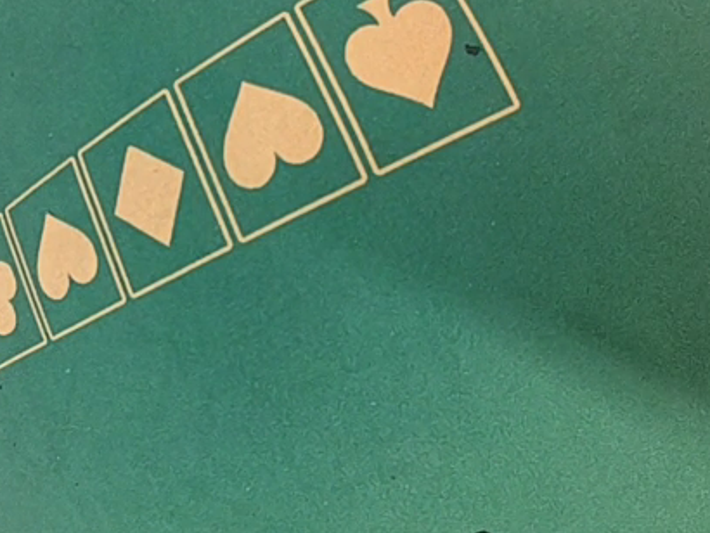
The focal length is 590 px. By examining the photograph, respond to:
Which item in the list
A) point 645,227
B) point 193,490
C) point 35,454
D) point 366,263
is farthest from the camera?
point 35,454

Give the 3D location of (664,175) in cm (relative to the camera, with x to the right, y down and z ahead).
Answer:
(7.9, -2.3, 13.5)

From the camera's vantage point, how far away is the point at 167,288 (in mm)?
180

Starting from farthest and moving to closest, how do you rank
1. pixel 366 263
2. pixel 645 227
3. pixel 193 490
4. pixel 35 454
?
pixel 35 454
pixel 193 490
pixel 366 263
pixel 645 227

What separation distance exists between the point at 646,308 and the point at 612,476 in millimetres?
47

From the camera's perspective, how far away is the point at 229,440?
17.9 cm

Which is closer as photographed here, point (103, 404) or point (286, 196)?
point (286, 196)

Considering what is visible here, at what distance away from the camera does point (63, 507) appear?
0.21m

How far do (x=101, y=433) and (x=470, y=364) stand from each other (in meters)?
0.13

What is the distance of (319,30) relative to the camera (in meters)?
0.16

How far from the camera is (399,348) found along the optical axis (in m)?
0.16

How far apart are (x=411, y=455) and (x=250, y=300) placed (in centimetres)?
6.5

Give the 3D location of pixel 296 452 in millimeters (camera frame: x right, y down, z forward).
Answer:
(-17, 57, 173)

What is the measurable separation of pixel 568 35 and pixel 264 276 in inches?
4.23

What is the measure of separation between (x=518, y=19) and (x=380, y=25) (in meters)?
0.04

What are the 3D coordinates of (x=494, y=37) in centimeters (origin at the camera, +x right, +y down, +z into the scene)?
(3.7, -5.9, 14.3)

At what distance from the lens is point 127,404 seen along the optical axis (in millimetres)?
190

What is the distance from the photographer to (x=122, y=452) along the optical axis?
0.19 metres

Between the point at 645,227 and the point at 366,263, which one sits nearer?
the point at 645,227

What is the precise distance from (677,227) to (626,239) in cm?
1.4

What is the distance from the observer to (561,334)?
147 millimetres

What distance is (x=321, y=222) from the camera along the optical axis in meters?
0.16
